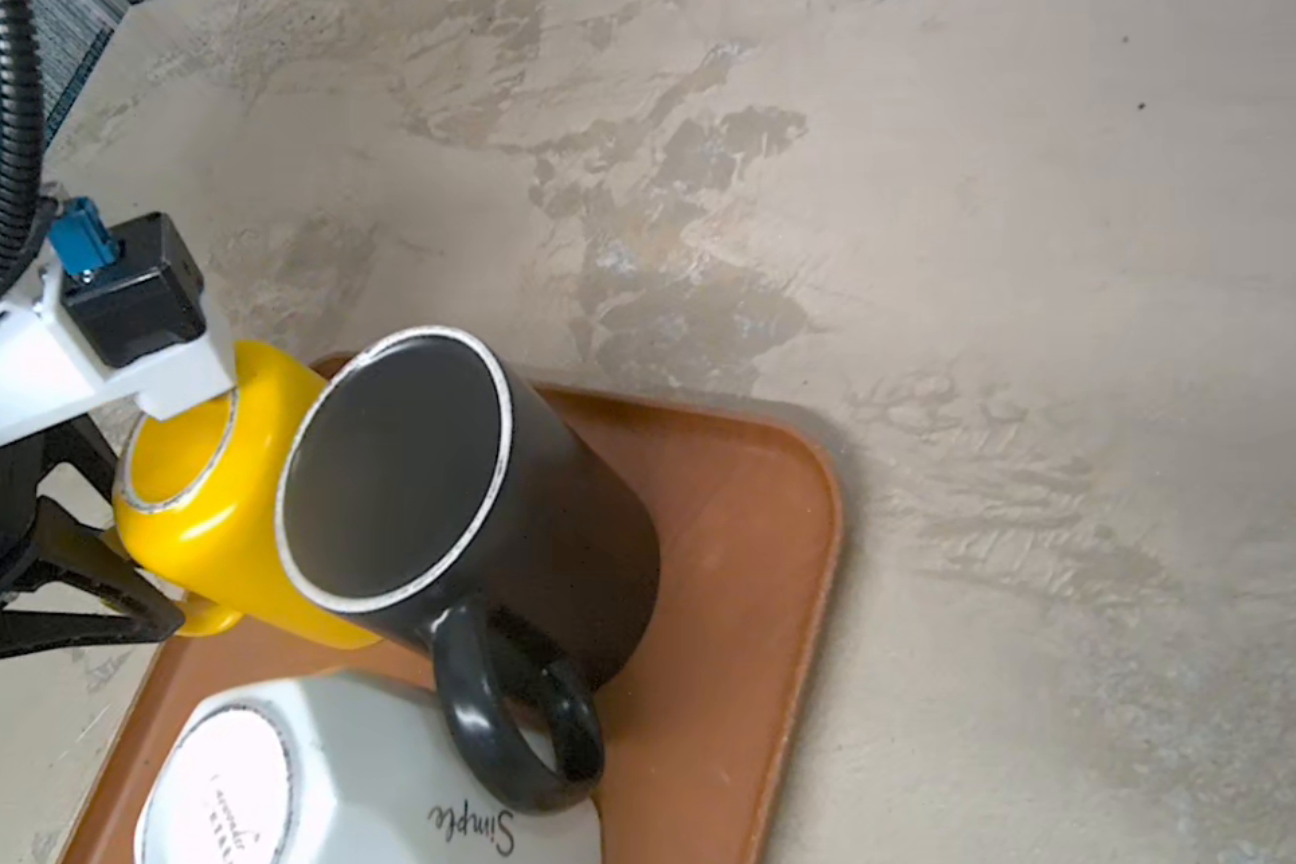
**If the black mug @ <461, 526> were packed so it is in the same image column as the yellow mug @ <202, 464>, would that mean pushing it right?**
No.

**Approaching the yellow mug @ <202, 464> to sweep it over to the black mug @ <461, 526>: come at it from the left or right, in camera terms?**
Left.

